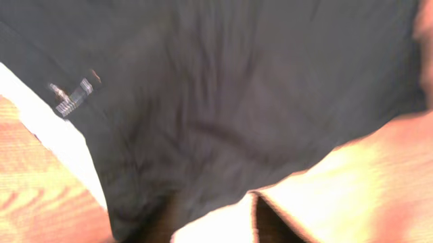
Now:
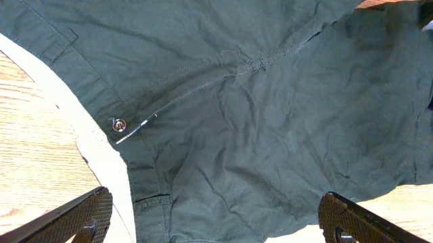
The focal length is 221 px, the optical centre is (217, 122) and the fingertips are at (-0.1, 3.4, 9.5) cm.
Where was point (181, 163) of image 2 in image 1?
[138, 128]
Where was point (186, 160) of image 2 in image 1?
[142, 124]
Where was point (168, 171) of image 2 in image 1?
[128, 137]
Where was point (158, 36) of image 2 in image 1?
out of view
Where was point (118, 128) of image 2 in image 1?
[60, 99]
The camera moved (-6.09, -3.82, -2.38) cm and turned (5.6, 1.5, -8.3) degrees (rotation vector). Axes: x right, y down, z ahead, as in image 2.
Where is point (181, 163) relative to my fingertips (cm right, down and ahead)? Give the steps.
In image 1: (138, 128)
Lens distortion: small
With the camera's turn undone = (138, 128) rotated by (-5.6, -1.5, 8.3) degrees = (129, 138)
Disparity in x = 129 - 181 = -52 px
Pixels from centre = 129 - 217 = -88 px
Depth = (focal length * move right - pixels from centre * move ahead) / disparity = (221 * (-6.09) - (-88) * (-2.38)) / (-52) = (-1345.89 - 209.44) / (-52) = -1555.33 / (-52) = 29.9 cm
Right of the camera = (x - centre x) * depth / focal length = (181 - 217) * 29.9 / 221 = -4.9 cm
Down from the camera = (y - centre y) * depth / focal length = (163 - 122) * 29.9 / 221 = 5.5 cm
From the fingertips = (right, down, depth) - fingertips = (-4.9, 5.5, 29.9) - (-0.1, 3.4, 9.5) = (-4.8, 2.1, 20.4) cm
Between the fingers? no
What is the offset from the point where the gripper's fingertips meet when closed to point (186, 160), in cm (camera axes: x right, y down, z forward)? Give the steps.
In image 1: (142, 124)
Lens distortion: small
With the camera's turn undone = (142, 124) rotated by (-5.6, -1.5, 8.3) degrees = (134, 134)
Disparity in x = 134 - 186 = -52 px
Pixels from centre = 134 - 217 = -83 px
Depth = (focal length * move right - pixels from centre * move ahead) / disparity = (221 * (-6.09) - (-83) * (-2.38)) / (-52) = (-1345.89 - 197.54) / (-52) = -1543.43 / (-52) = 29.7 cm
Right of the camera = (x - centre x) * depth / focal length = (186 - 217) * 29.7 / 221 = -4.2 cm
Down from the camera = (y - centre y) * depth / focal length = (160 - 122) * 29.7 / 221 = 5.1 cm
From the fingertips = (right, down, depth) - fingertips = (-4.2, 5.1, 29.7) - (-0.1, 3.4, 9.5) = (-4.1, 1.7, 20.2) cm
Between the fingers? no
